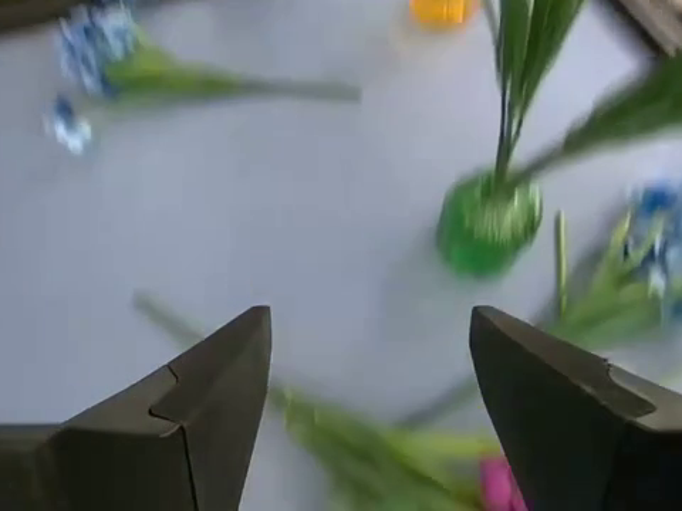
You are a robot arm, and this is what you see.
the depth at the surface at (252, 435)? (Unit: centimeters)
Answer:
8.9cm
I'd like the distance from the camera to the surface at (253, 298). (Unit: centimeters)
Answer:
34.0cm
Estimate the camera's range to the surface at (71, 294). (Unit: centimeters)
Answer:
35.1cm
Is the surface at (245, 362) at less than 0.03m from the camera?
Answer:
No
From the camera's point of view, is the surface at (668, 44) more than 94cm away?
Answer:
No
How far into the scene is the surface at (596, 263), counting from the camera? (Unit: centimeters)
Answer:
33.6cm
